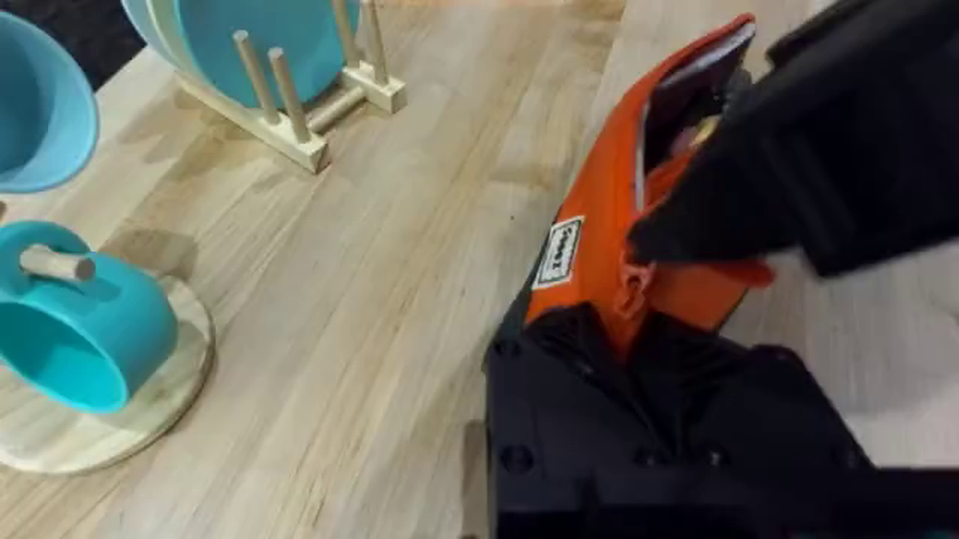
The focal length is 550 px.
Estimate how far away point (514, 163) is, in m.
0.333
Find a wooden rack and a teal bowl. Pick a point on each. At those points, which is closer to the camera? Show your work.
Wooden rack: pixel (289, 93), depth ~ 28.9 cm
Teal bowl: pixel (30, 104), depth ~ 19.5 cm
Depths: 19.5 < 28.9
Closer to the camera: teal bowl
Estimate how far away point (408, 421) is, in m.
0.246
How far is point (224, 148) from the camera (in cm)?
33.6
